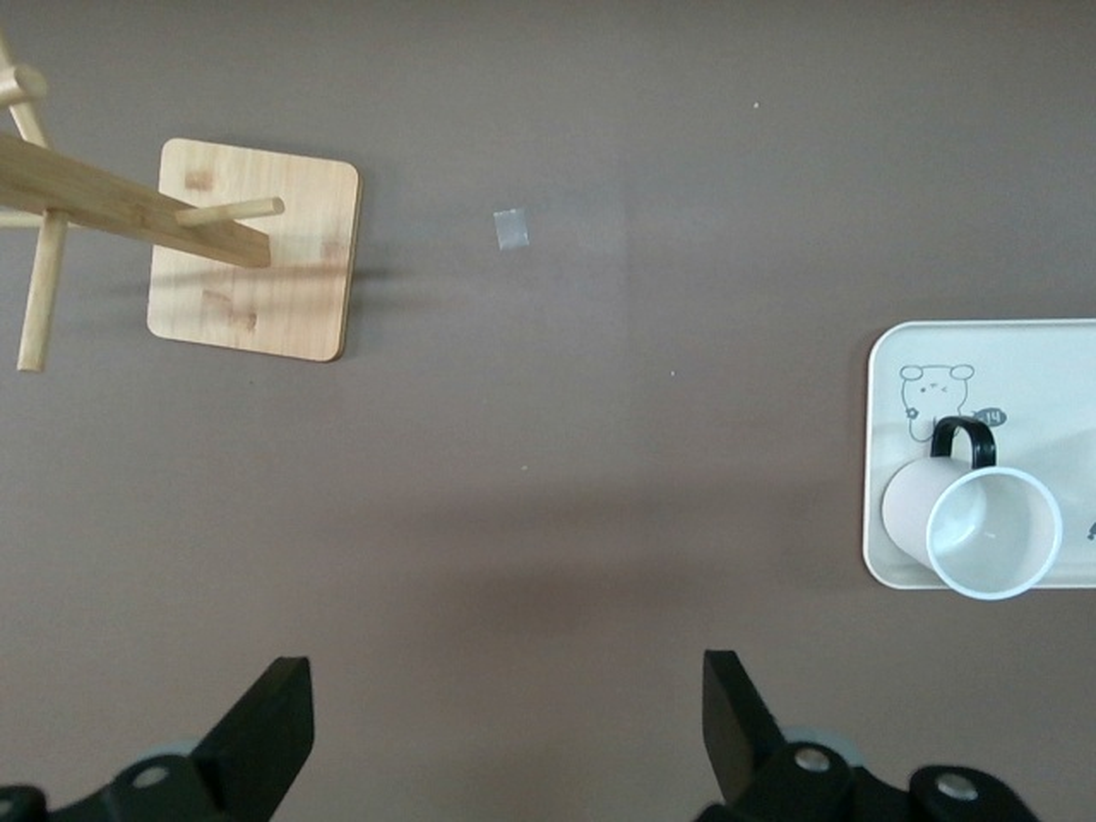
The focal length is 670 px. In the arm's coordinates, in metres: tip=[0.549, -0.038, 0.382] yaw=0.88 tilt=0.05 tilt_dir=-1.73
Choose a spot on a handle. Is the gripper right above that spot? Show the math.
Handle: pixel (983, 449)
Going straight down, the gripper lands at: (561, 440)
Gap right in the image: about 0.305 m
Gap up in the image: about -0.001 m
Image right, in the arm's axes = (cos(yaw), sin(yaw)) = (cos(0.88), sin(0.88)) = (0.637, 0.771)
Image up, in the arm's axes = (-sin(yaw), cos(yaw)) = (-0.771, 0.637)
Move = gap right * image right + gap up * image up = 0.305 * (0.637, 0.771) + (-0.001) * (-0.771, 0.637) = (0.195, 0.235) m
New position = tip + move = (0.549, -0.038) + (0.195, 0.235) = (0.744, 0.197) m
Length of the move = sqrt(0.195^2 + 0.235^2) = 0.305 m
Lined up (within 0.02 m)? 0.305 >= 0.02, so no
